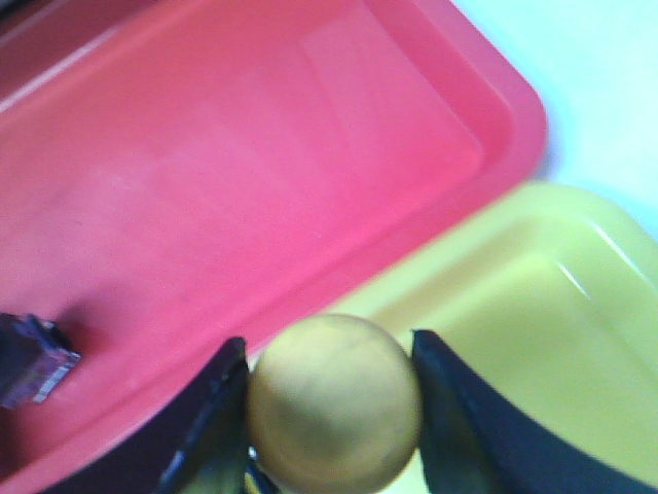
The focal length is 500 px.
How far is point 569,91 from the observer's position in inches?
9.68

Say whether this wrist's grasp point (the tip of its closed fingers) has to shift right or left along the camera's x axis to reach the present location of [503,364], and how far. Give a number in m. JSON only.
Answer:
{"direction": "right", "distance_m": 0.071}

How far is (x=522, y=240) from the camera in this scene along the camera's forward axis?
215mm

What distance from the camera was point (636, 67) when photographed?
0.791ft

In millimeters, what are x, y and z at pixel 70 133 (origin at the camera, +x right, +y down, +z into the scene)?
(-154, -61, 308)

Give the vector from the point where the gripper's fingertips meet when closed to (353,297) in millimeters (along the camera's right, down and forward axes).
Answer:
(8, -6, 89)

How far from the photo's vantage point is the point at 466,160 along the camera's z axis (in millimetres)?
246

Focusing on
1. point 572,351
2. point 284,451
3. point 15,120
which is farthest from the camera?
point 15,120

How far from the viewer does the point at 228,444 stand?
8.9cm

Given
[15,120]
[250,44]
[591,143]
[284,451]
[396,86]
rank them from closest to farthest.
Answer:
[284,451], [591,143], [396,86], [250,44], [15,120]

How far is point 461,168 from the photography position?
24.5 cm

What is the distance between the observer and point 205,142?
0.929 ft

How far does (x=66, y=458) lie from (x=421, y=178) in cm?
20.0

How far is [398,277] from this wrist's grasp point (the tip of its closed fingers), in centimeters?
9.3

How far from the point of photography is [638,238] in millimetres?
190

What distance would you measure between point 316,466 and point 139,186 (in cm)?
23.1

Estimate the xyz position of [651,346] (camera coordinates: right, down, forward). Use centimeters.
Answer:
(12.6, 4.3, 19.7)

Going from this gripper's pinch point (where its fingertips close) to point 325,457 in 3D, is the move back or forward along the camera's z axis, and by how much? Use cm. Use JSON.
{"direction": "back", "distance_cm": 2.7}

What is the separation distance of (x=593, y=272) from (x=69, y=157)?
284mm

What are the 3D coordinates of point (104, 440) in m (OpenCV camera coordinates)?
(-0.092, 0.085, 0.212)

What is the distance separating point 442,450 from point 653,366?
0.154 metres

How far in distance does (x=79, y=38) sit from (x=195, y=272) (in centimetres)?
17.4

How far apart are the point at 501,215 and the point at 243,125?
0.489 feet

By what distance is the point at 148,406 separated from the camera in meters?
0.213

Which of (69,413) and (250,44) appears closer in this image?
(69,413)

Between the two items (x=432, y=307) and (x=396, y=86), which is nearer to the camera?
(x=432, y=307)

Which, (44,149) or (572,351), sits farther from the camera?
(44,149)
